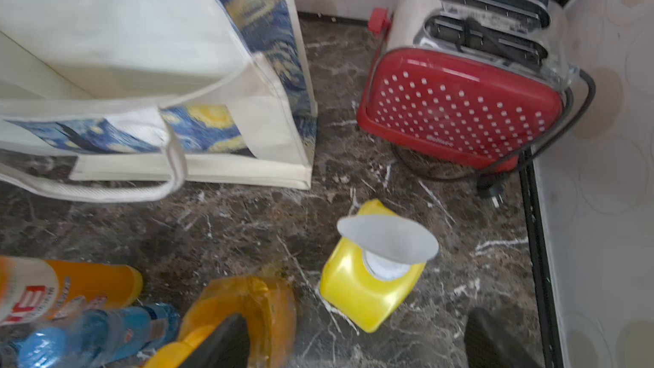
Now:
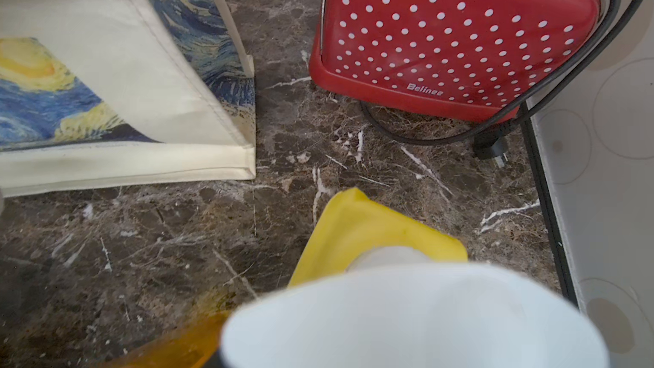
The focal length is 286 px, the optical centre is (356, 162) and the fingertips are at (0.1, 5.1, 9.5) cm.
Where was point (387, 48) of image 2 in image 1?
[413, 112]
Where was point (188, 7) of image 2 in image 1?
[288, 78]
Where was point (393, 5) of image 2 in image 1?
[417, 88]
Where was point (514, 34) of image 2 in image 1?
[499, 113]
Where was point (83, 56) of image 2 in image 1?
[244, 115]
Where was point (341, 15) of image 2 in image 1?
[383, 89]
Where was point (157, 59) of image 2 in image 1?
[278, 119]
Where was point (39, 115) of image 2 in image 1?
[206, 138]
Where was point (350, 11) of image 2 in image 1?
[388, 87]
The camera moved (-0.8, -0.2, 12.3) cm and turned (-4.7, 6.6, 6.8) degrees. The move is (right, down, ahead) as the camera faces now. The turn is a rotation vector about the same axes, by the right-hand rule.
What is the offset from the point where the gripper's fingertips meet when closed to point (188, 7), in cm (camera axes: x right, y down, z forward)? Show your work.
Same point in image 1: (288, 78)
Lens distortion: small
Without the rotation = (288, 78) rotated by (4.7, -6.6, -6.8) degrees = (238, 59)
Disparity in y = 59 − 7 = 52 px
Pixels from centre = 59 − 162 = -103 px
Depth = (focal length × move down − pixels from centre × move ahead) ÷ disparity = (286 × (-0.2) − (-103) × 12.3) ÷ 52 = (-57.2 − (-1266.9)) ÷ 52 = 1209.7 ÷ 52 = 23.3 cm
Right of the camera ≈ -13.7 cm
Down from the camera ≈ -11.8 cm
Offset = (right, down, depth) − fingertips = (-13.7, -11.8, 23.3) − (0.1, 5.1, 9.5) = (-13.8, -16.9, 13.8) cm
Is that point where the fingertips would close? no
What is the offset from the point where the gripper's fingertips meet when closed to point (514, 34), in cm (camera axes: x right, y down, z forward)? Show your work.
Same point in image 1: (499, 113)
Lens distortion: small
Without the rotation = (499, 113) rotated by (4.7, -6.6, -6.8) degrees = (454, 77)
Disparity in x = 454 − 514 = -60 px
Pixels from centre = 454 − 356 = 98 px
Depth = (focal length × move right − pixels from centre × move ahead) ÷ disparity = (286 × (-0.8) − 98 × 12.3) ÷ (-60) = (-228.8 − 1205.4) ÷ (-60) = -1434.2 ÷ (-60) = 23.9 cm
Right of the camera ≈ 13.1 cm
Down from the camera ≈ -10.0 cm
Offset = (right, down, depth) − fingertips = (13.1, -10.0, 23.9) − (0.1, 5.1, 9.5) = (13.0, -15.1, 14.4) cm
Is that point where the fingertips would close? no
